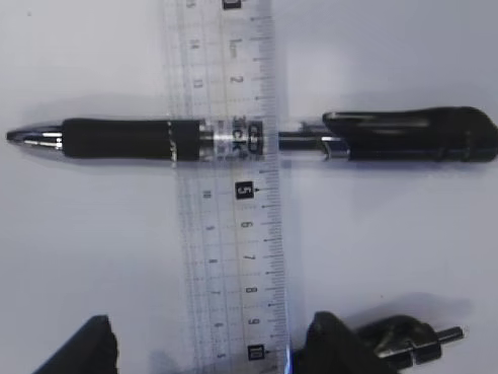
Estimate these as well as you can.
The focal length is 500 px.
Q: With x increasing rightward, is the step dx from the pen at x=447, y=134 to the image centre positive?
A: no
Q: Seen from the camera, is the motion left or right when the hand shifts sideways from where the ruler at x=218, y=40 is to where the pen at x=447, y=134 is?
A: right
